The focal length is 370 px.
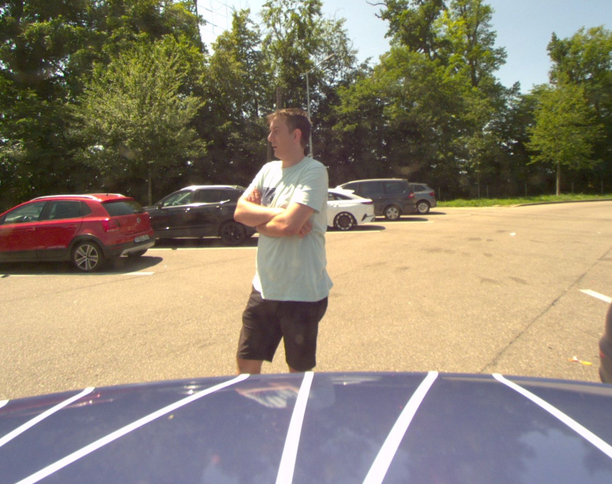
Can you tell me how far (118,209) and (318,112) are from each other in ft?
77.9

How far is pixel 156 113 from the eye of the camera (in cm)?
1666

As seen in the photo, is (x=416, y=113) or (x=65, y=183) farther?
(x=416, y=113)

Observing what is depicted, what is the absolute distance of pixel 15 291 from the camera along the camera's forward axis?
21.5 ft

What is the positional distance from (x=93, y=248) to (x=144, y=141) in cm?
970

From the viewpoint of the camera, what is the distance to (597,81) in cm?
3481

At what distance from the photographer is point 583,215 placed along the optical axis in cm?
1567

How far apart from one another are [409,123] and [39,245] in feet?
88.4

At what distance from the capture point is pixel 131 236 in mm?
7455

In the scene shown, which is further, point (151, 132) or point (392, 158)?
point (392, 158)

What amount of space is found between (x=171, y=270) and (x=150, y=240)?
0.93m

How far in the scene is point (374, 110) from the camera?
95.2 ft

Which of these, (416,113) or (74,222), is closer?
(74,222)

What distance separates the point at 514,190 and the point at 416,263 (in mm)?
34850

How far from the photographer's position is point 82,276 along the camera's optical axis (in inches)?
275

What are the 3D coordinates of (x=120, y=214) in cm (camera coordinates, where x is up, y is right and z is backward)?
(58, -368, -734)

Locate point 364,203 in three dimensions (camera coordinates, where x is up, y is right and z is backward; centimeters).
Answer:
(131, 195, -1195)

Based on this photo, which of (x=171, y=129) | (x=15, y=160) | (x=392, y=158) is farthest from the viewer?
(x=392, y=158)

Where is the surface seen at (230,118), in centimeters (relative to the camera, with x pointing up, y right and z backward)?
(864, -518, -2461)

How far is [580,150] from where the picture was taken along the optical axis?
26.7 metres

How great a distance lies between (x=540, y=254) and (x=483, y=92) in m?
29.4

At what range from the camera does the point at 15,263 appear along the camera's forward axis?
7.17 m

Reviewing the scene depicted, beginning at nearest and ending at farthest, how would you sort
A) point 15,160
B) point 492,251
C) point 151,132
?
point 492,251 → point 151,132 → point 15,160
